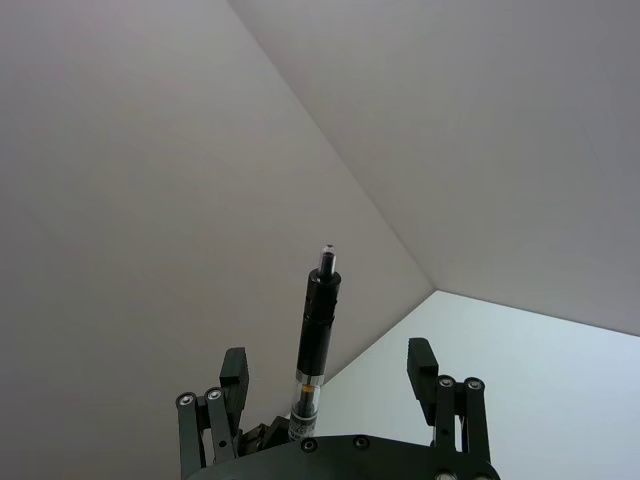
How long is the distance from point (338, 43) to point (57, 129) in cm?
47.5

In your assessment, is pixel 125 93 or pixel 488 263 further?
pixel 125 93

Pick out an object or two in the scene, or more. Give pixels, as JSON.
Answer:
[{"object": "slim black-and-clear pen", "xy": [312, 329]}]

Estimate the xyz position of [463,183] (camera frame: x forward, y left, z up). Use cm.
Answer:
(50.0, -18.6, 7.2)

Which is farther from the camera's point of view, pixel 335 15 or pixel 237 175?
pixel 237 175

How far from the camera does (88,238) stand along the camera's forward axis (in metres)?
0.652

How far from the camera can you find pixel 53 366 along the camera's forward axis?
63.9cm

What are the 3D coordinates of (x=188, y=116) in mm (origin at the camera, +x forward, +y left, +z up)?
(700, 229, 221)

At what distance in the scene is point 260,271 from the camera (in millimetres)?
740

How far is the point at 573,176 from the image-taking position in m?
0.349

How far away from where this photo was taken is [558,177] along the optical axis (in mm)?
365

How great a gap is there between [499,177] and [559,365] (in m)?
0.228

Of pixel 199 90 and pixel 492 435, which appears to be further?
pixel 199 90

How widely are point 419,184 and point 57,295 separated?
1.993ft

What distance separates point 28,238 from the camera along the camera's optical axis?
0.627 metres

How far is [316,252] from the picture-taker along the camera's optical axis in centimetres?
77.4

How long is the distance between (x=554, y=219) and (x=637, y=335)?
0.153 m

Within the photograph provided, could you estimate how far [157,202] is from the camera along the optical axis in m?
0.684
